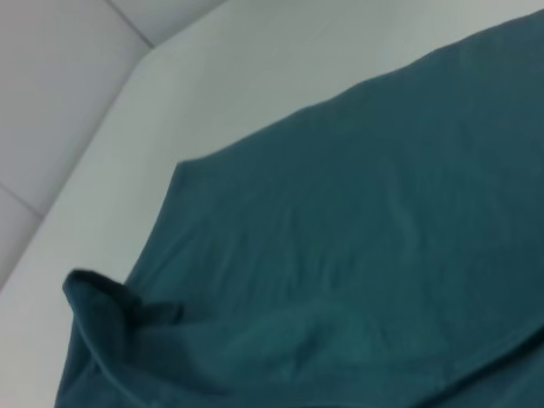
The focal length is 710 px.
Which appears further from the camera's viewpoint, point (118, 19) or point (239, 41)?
point (118, 19)

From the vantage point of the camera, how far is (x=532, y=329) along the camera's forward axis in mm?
347

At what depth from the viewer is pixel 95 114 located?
116.7cm

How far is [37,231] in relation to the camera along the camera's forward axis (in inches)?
40.34

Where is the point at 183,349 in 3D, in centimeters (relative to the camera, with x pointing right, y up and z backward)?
(-6.9, -11.4, -55.2)

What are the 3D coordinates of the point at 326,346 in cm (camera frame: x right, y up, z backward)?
(3.4, -8.9, -44.4)

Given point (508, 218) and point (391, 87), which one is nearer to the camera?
point (508, 218)

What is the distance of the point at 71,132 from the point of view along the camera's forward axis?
1126 mm

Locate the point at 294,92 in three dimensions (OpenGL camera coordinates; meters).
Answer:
(0.023, 0.114, -0.728)

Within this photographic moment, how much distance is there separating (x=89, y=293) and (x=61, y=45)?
2.212ft

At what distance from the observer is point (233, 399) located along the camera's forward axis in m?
0.47

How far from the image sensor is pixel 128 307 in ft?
1.98

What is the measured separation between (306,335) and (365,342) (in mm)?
53

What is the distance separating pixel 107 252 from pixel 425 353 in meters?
0.49

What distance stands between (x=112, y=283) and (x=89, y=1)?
2.416ft

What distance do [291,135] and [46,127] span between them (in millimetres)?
563

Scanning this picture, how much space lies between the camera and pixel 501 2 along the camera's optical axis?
572 mm

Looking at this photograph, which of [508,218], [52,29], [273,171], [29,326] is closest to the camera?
[508,218]

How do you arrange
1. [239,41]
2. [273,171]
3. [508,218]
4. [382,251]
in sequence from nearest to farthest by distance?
[508,218] < [382,251] < [273,171] < [239,41]

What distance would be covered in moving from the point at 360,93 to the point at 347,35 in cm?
12.6

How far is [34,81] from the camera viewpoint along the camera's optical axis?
109.1 centimetres

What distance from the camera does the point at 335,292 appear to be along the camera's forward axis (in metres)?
0.47

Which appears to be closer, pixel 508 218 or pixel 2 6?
pixel 508 218
